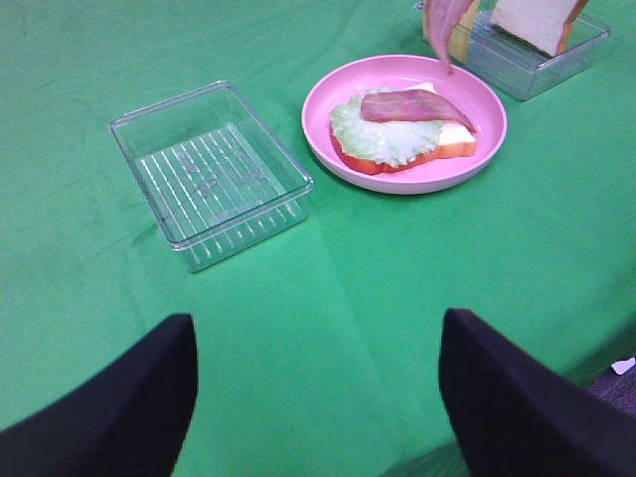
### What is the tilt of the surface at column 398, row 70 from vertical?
About 36°

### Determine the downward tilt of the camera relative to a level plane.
About 52°

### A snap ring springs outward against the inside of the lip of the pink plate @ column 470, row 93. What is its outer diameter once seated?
About 20.1 cm

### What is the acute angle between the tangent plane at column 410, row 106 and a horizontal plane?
About 9°

